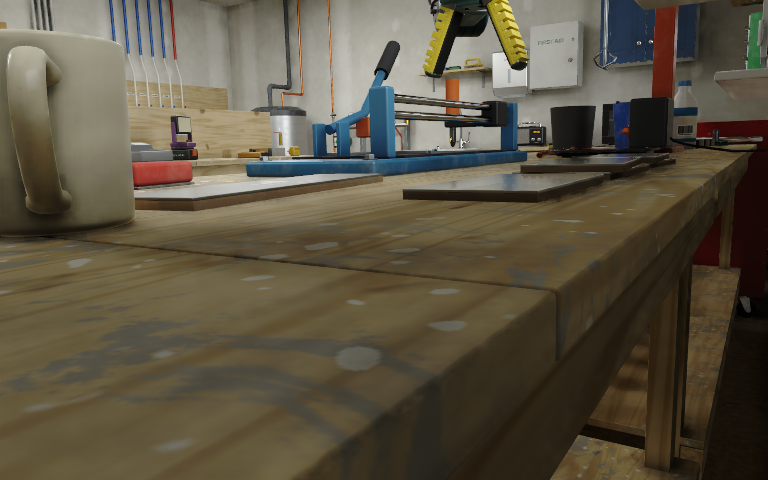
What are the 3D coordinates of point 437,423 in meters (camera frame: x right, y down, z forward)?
(0.009, 0.031, 0.101)

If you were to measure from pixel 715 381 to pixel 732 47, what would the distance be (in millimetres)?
3289

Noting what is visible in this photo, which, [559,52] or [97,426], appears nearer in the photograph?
[97,426]

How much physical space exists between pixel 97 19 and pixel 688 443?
5482 millimetres

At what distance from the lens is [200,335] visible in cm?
12.7

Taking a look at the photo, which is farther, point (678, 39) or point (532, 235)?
point (678, 39)

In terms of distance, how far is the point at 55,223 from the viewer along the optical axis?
0.29 m

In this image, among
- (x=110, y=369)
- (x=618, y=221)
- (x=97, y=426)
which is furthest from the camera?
(x=618, y=221)

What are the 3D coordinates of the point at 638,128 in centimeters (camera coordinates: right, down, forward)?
(64.3, -28.2, 151.3)

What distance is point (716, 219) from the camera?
2.94m

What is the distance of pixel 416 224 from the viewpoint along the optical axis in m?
0.30

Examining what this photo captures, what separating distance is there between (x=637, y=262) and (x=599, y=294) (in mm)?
69

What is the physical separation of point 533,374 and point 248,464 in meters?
0.09

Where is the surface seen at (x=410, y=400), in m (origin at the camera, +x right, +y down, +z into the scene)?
(0.004, 0.025, 0.094)

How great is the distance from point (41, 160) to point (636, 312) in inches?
15.50

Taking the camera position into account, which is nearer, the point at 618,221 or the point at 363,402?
the point at 363,402

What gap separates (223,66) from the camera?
634.3cm

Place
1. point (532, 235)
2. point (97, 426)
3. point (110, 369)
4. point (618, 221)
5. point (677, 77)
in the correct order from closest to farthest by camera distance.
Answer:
1. point (97, 426)
2. point (110, 369)
3. point (532, 235)
4. point (618, 221)
5. point (677, 77)

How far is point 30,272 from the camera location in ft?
0.66

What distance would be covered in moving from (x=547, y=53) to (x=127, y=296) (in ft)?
15.49

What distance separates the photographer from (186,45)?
5.93m

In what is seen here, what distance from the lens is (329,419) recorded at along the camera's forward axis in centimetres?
8.6

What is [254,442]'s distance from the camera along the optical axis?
80mm
